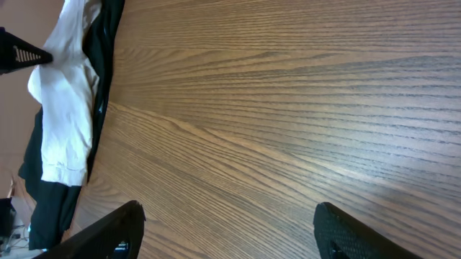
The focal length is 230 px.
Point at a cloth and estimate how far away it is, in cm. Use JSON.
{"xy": [63, 80], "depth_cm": 49.0}
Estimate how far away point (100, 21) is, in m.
0.541
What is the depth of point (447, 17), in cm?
20.7
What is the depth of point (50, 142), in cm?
51.5
